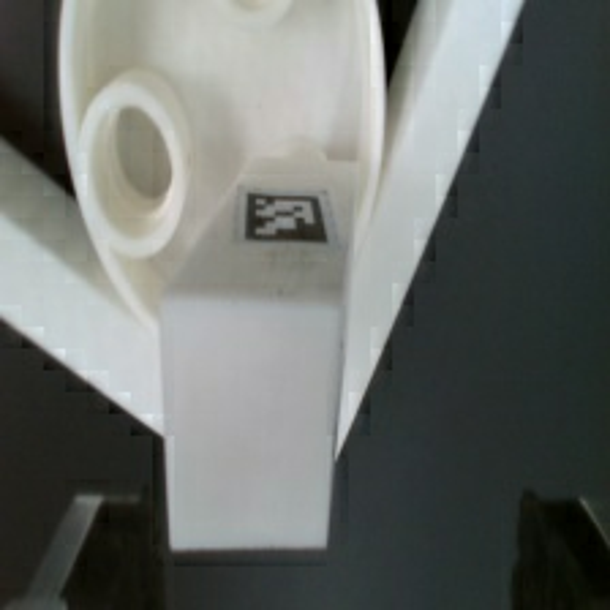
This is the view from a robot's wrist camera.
The leg at x=254, y=409 or the round socket at x=132, y=151: which one is farther away from the camera? round socket
Which is at a greater distance from the camera, the disc at x=260, y=83 or the point at x=567, y=447? point at x=567, y=447
How far does the point at x=216, y=447 lie from the point of view of this shot, in centimeters? A rough figure will do. 9
What's the depth of the point at x=238, y=102 in this frame, in centimeters? A rough figure will do. 16
the depth at the point at x=241, y=232, in centimeters? A rough figure will do. 11
What's the range from the camera to the point at x=39, y=197, in centimeters? A rough figure will do. 15
What's the camera depth reading for the point at x=306, y=360, in centimeters? A rough figure will do. 9
